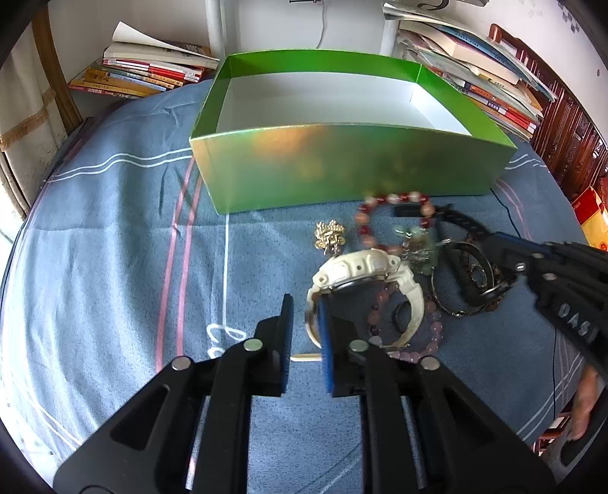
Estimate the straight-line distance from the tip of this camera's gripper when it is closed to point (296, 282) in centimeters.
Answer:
2.2

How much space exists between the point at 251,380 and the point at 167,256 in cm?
12.9

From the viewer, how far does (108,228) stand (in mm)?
164

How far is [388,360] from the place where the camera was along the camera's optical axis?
0.068 meters

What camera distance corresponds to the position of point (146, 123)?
0.845ft

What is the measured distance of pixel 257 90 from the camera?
0.257 m

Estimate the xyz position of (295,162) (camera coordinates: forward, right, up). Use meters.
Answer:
(0.140, -0.005, 0.049)

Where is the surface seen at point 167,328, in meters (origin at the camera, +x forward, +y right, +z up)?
(0.128, -0.090, -0.058)

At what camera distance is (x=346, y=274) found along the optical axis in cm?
11.4

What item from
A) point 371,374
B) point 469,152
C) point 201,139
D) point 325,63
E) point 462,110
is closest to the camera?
point 371,374

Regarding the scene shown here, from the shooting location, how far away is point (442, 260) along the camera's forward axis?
16.1 cm

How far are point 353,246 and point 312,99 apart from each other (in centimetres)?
22.2

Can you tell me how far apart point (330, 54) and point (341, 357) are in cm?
32.1

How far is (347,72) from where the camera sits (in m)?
0.253

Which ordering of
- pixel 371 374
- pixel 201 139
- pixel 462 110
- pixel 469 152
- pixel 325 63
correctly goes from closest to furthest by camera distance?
pixel 371 374, pixel 201 139, pixel 469 152, pixel 462 110, pixel 325 63

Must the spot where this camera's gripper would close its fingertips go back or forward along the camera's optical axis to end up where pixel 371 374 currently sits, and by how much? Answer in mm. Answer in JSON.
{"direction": "back", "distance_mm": 68}

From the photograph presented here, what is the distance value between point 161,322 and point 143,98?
16.35 inches

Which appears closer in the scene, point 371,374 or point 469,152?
point 371,374

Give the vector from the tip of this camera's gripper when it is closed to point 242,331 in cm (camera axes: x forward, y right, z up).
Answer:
(0.1, -3.7, -2.0)

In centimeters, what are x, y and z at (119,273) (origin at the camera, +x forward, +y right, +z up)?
(14.3, -14.8, -2.6)

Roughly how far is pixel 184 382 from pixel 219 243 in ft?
0.390

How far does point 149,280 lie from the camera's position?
0.143 metres

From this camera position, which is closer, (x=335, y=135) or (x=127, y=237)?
(x=335, y=135)

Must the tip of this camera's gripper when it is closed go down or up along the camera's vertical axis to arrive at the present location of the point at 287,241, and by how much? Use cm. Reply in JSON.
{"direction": "up", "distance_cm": 3.5}

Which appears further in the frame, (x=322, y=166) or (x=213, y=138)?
(x=322, y=166)

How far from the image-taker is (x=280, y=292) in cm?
14.6

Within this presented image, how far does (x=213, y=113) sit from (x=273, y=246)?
0.119m
